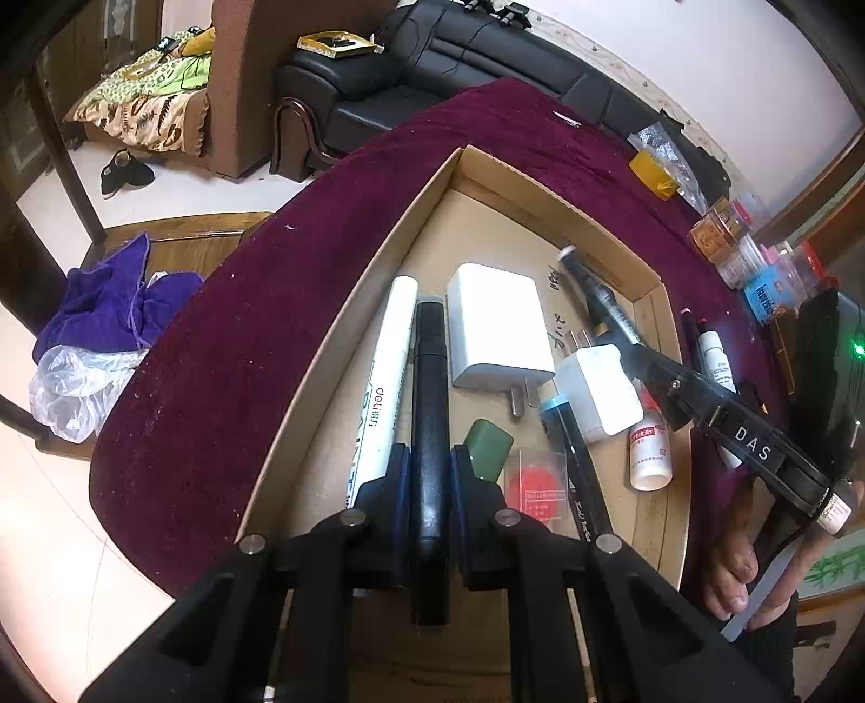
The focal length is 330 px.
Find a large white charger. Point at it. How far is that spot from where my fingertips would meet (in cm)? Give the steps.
Where the fingertips would meet: at (429, 451), depth ≈ 13.1 cm
Large white charger: at (500, 325), depth ≈ 14.7 cm
Ahead = object depth − fingertip depth = 14.7 − 13.1 = 1.6 cm
Right of the fingertips ≈ 3.2 cm
Down from the fingertips ≈ -5.2 cm
Straight-line distance = √(ahead² + right² + down²) = √(1.6² + 3.2² + (-5.2)²) = 6.3 cm
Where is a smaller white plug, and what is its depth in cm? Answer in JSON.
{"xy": [594, 392], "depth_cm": 15.4}
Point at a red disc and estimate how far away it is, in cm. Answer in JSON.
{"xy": [538, 487], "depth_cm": 13.2}
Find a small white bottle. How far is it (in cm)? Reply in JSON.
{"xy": [649, 455], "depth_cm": 15.7}
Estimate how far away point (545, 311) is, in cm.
20.4
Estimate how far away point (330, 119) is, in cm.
88.4
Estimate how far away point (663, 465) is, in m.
0.150
